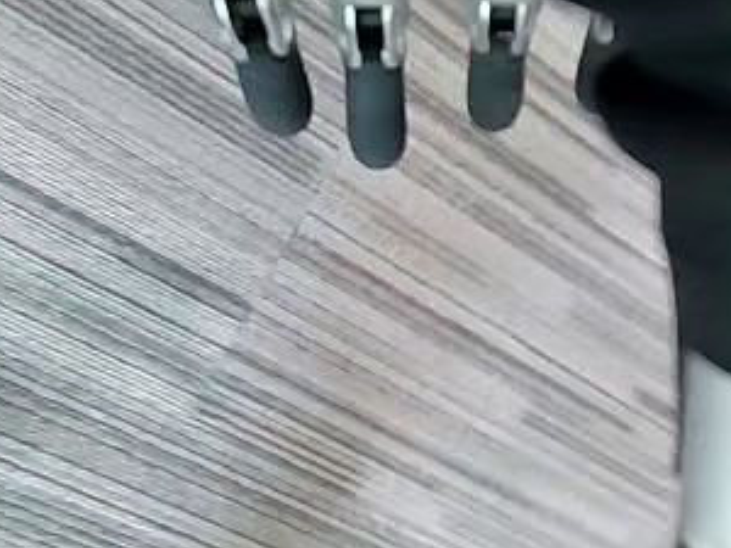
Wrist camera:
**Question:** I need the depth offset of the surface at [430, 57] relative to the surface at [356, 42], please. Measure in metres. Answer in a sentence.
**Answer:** Relative to the surface at [356, 42], the surface at [430, 57] is further back by 0.404 metres.

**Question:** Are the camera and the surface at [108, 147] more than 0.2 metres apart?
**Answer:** yep

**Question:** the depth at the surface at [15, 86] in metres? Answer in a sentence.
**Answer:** The depth at the surface at [15, 86] is 0.503 metres.

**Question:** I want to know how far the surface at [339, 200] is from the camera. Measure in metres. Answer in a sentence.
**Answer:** From the viewpoint of this photo, the surface at [339, 200] is 0.554 metres away.

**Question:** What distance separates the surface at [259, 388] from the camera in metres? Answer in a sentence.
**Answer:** The camera sees the surface at [259, 388] at a depth of 0.539 metres.

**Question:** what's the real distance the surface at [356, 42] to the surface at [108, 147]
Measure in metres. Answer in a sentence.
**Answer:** From the surface at [356, 42] to the surface at [108, 147] it is 0.385 metres.

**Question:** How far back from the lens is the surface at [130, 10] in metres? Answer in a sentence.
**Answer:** The depth at the surface at [130, 10] is 0.519 metres.

